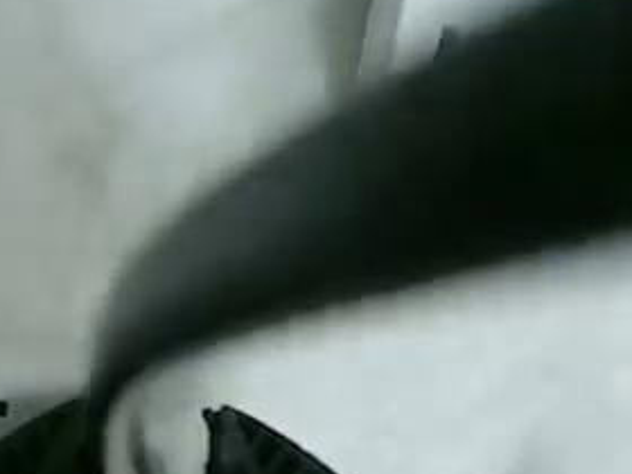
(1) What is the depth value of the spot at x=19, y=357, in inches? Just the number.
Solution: 5.2
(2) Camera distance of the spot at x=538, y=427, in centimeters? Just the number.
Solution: 14.3
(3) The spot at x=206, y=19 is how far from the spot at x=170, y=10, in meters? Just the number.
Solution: 0.005
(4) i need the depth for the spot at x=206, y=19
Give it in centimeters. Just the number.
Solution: 13.9
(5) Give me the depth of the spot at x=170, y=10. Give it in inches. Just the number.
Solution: 5.5
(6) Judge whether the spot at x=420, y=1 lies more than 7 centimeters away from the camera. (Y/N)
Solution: Y
